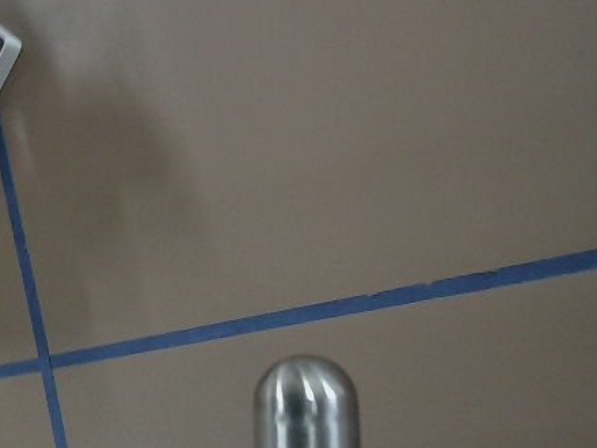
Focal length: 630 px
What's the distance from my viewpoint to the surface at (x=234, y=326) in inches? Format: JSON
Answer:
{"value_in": 15.0}
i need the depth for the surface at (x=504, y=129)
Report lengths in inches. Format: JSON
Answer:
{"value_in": 13.2}
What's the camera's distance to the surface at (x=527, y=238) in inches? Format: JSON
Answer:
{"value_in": 13.1}
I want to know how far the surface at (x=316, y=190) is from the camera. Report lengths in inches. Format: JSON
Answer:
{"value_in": 14.5}
